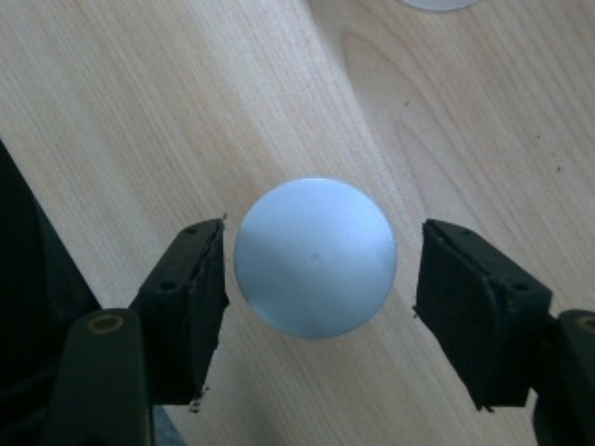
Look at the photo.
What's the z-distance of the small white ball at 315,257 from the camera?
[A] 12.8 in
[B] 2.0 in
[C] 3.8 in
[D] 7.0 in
C
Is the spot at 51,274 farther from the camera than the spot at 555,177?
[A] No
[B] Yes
B
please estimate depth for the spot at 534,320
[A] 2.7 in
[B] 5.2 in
A
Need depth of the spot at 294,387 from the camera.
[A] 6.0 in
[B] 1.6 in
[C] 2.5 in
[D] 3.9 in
A
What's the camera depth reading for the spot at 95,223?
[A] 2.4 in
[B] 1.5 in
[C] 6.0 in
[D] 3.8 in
C
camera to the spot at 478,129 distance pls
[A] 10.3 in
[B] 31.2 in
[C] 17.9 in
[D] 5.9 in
D
